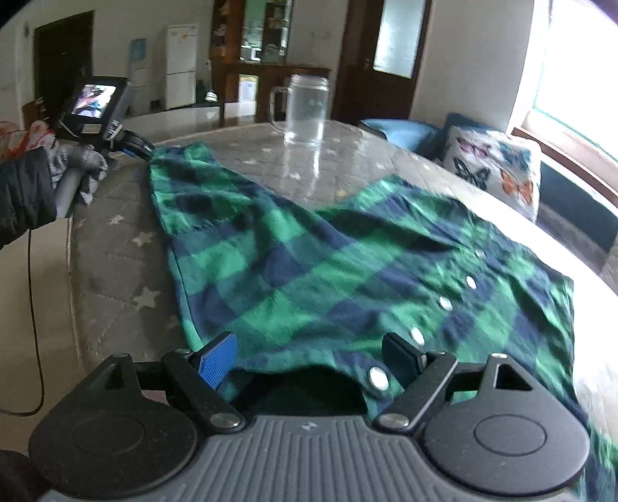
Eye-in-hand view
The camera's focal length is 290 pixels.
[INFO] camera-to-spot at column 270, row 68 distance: 2.050 metres
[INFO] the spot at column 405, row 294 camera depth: 0.253 metres
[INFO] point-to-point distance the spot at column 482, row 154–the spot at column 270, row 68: 1.868 metres
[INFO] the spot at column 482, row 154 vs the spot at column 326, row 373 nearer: the spot at column 326, row 373
